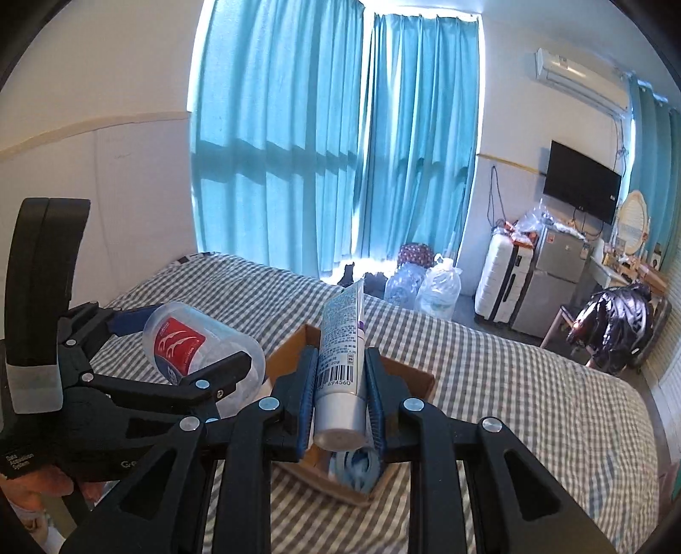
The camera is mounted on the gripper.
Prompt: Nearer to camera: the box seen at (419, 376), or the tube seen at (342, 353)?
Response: The tube

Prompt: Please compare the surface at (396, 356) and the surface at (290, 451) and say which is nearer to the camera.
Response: The surface at (290, 451)

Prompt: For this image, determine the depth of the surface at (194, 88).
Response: Around 57.9 centimetres

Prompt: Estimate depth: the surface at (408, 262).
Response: Around 206.0 centimetres

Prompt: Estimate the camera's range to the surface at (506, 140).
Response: Around 142.9 centimetres

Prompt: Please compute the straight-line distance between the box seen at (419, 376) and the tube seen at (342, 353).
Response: Around 26.3 centimetres

